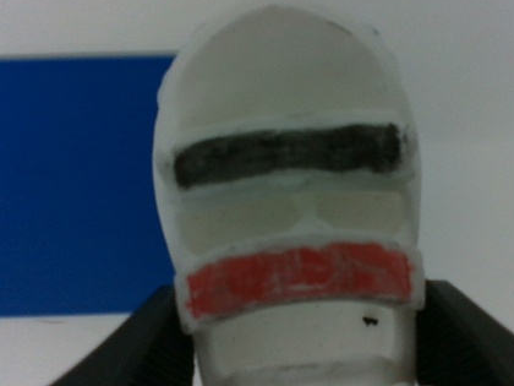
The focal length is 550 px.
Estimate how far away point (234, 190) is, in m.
0.097
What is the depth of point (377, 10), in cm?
19.2
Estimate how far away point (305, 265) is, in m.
0.093
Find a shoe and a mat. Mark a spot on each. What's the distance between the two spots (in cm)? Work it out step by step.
Shoe: pixel (290, 207), depth ≈ 9.7 cm
Mat: pixel (21, 184), depth ≈ 19.5 cm
Offset in the image plane ≈ 9.2 cm
Depth offset = 19.5 − 9.7 = 9.8 cm
Straight-line distance = √(offset in the image plane² + depth offset²) = √(9.2² + 9.8²) = 13.4 cm
